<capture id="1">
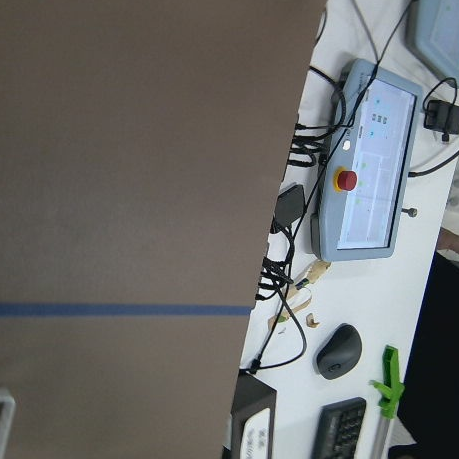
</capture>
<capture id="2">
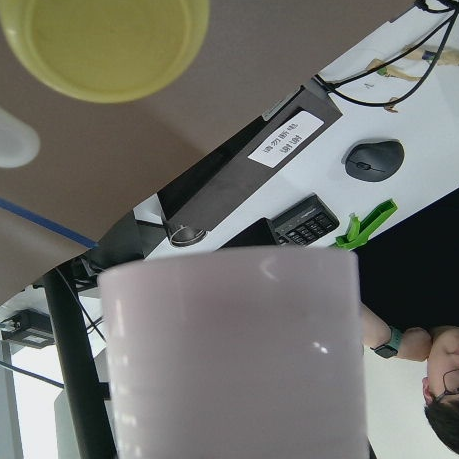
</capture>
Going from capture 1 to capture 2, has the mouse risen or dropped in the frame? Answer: Risen.
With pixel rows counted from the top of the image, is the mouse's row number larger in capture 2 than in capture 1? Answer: No.
